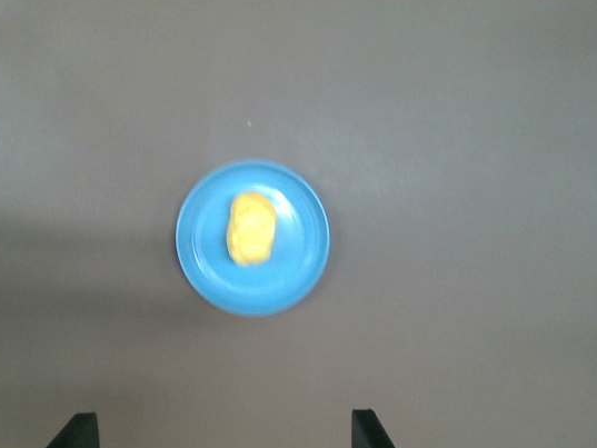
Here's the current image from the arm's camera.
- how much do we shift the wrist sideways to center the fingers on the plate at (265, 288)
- 29 millimeters to the right
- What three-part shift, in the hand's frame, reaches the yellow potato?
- 13 millimeters to the right, 68 millimeters up, 358 millimeters forward
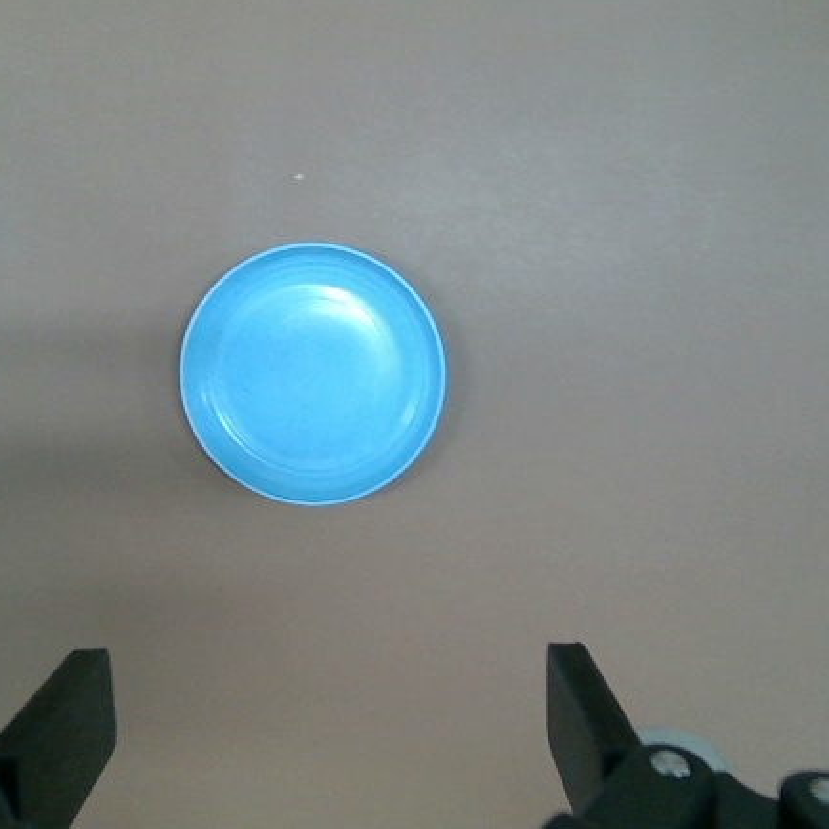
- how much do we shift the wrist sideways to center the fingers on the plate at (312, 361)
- 36 millimeters to the left
